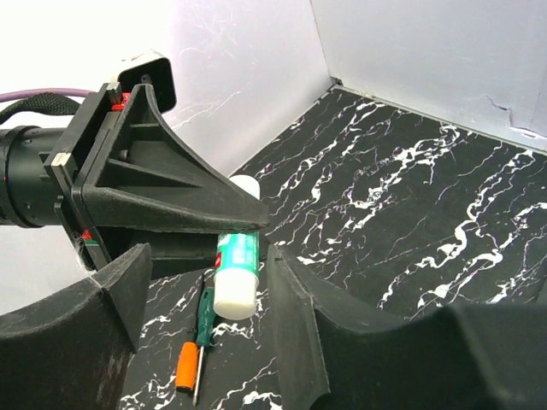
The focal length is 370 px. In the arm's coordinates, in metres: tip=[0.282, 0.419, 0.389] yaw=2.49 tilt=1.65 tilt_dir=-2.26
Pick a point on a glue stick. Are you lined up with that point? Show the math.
Glue stick: at (237, 256)
Going straight down, the gripper lands at: (219, 268)
Gap right in the picture ~ 0.008 m
Gap up in the picture ~ 0.004 m
Picture right, in the arm's axes = (cos(yaw), sin(yaw)) = (cos(2.49), sin(2.49)) = (-0.795, 0.606)
Picture up, in the arm's axes = (-sin(yaw), cos(yaw)) = (-0.606, -0.795)
Move = gap right * picture right + gap up * picture up = 0.008 * (-0.795, 0.606) + 0.004 * (-0.606, -0.795) = (-0.009, 0.002) m
Target = tip + move = (0.282, 0.419) + (-0.009, 0.002) = (0.273, 0.421) m
Distance to move = sqrt((-0.009)**2 + 0.002**2) = 0.009 m
Lined up (within 0.02 m)? 0.009 < 0.02, so yes
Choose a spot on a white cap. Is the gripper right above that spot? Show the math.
White cap: at (234, 282)
Going straight down, the gripper lands at: (219, 268)
Gap right in the picture ~ 0.006 m
Gap up in the picture ~ -0.008 m
Picture right, in the arm's axes = (cos(yaw), sin(yaw)) = (cos(2.49), sin(2.49)) = (-0.795, 0.606)
Picture up, in the arm's axes = (-sin(yaw), cos(yaw)) = (-0.606, -0.795)
Move = gap right * picture right + gap up * picture up = 0.006 * (-0.795, 0.606) + (-0.008) * (-0.606, -0.795) = (0.000, 0.010) m
Target = tip + move = (0.282, 0.419) + (0.000, 0.010) = (0.282, 0.429) m
Distance to move = sqrt(0.000**2 + 0.010**2) = 0.010 m
Lined up (within 0.02 m)? 0.010 < 0.02, so yes
